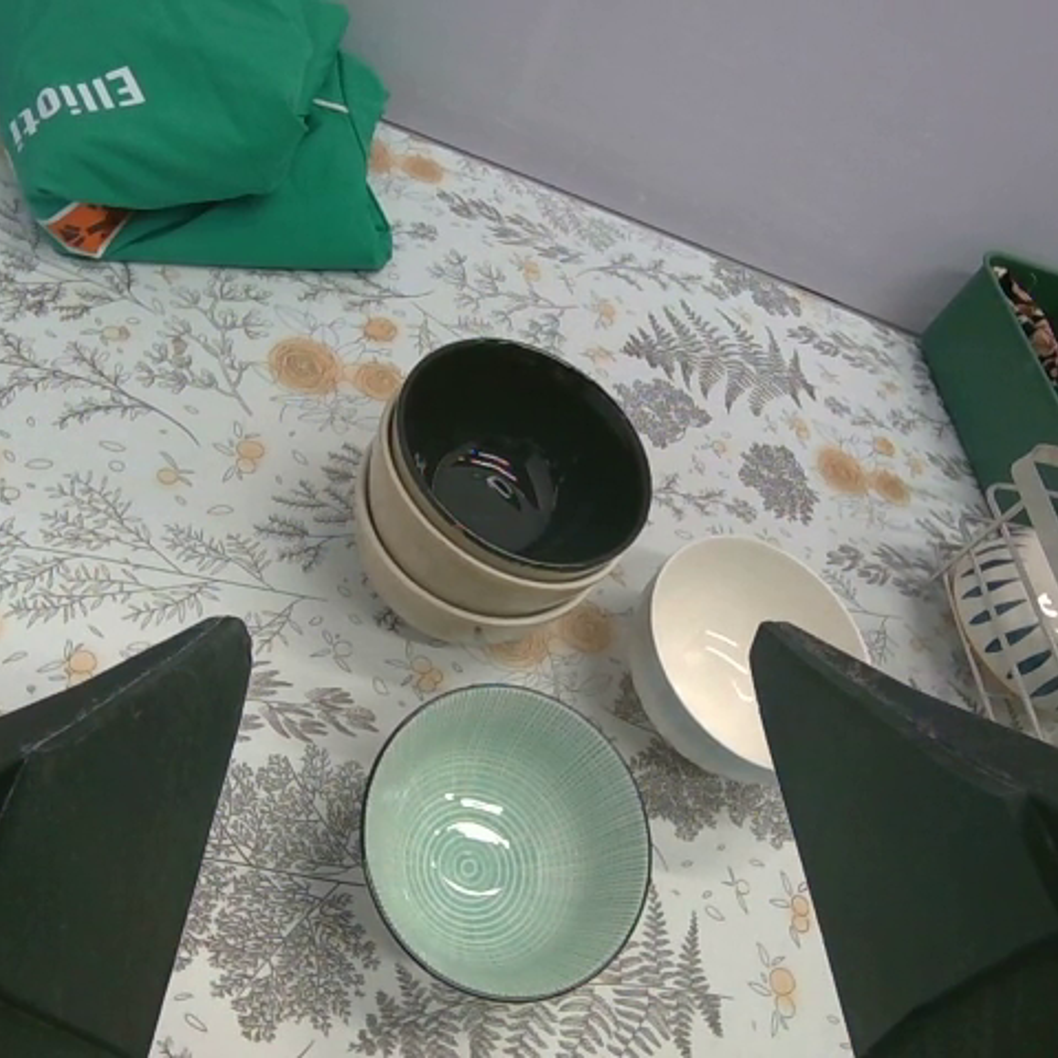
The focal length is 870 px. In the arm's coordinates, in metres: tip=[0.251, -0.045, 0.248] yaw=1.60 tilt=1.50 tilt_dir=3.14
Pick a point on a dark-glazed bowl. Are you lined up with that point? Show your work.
Dark-glazed bowl: pixel (521, 452)
Going straight down, the gripper lands at: (275, 910)
Error right in the image ≈ 0.068 m
Error up in the image ≈ 0.185 m
Image right, in the arm's axes = (cos(yaw), sin(yaw)) = (cos(1.60), sin(1.60)) = (-0.029, 1.000)
Image up, in the arm's axes = (-sin(yaw), cos(yaw)) = (-1.000, -0.029)
Move = error right × image right + error up × image up = 0.068 × (-0.029, 1.000) + 0.185 × (-1.000, -0.029) = (-0.187, 0.063) m
Target = tip + move = (0.251, -0.045) + (-0.187, 0.063) = (0.064, 0.018) m
Distance to move = √((-0.187)² + 0.063²) = 0.197 m
Lined up (within 0.02 m)? 0.197 ≥ 0.02, so no
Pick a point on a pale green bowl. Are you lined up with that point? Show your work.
Pale green bowl: pixel (508, 847)
Going straight down, the gripper lands at: (275, 910)
Error right in the image ≈ 0.090 m
Error up in the image ≈ 0.030 m
Image right, in the arm's axes = (cos(yaw), sin(yaw)) = (cos(1.60), sin(1.60)) = (-0.029, 1.000)
Image up, in the arm's axes = (-sin(yaw), cos(yaw)) = (-1.000, -0.029)
Move = error right × image right + error up × image up = 0.090 × (-0.029, 1.000) + 0.030 × (-1.000, -0.029) = (-0.033, 0.089) m
Target = tip + move = (0.251, -0.045) + (-0.033, 0.089) = (0.218, 0.044) m
Distance to move = √((-0.033)² + 0.089²) = 0.095 m
Lined up (within 0.02 m)? 0.095 ≥ 0.02, so no
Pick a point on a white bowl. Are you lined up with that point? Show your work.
White bowl: pixel (724, 585)
Going straight down, the gripper lands at: (275, 910)
Error right in the image ≈ 0.187 m
Error up in the image ≈ 0.157 m
Image right, in the arm's axes = (cos(yaw), sin(yaw)) = (cos(1.60), sin(1.60)) = (-0.029, 1.000)
Image up, in the arm's axes = (-sin(yaw), cos(yaw)) = (-1.000, -0.029)
Move = error right × image right + error up × image up = 0.187 × (-0.029, 1.000) + 0.157 × (-1.000, -0.029) = (-0.162, 0.182) m
Target = tip + move = (0.251, -0.045) + (-0.162, 0.182) = (0.089, 0.137) m
Distance to move = √((-0.162)² + 0.182²) = 0.244 m
Lined up (within 0.02 m)? 0.244 ≥ 0.02, so no
